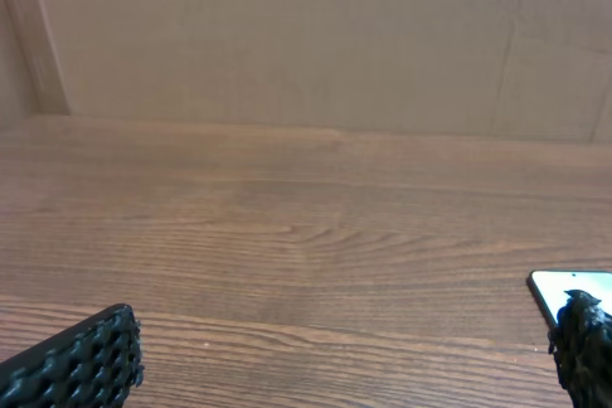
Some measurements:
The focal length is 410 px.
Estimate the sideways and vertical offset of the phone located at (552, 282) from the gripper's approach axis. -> The gripper should go 17.6 centimeters right and 14.8 centimeters down.
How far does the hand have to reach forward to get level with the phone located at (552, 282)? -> The phone located at (552, 282): 19.1 centimeters.
